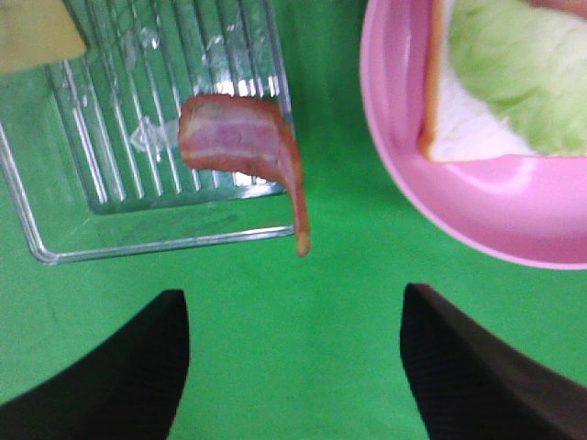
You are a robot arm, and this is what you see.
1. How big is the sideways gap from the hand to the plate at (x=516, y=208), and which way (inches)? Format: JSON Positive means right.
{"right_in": 5}
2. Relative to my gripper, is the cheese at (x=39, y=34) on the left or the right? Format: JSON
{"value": "left"}
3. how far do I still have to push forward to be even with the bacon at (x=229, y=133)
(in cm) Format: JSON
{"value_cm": 14}
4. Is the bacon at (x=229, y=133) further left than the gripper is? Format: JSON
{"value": true}
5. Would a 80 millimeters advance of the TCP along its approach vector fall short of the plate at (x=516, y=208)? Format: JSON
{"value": true}
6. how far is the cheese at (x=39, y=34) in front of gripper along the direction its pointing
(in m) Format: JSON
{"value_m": 0.13}
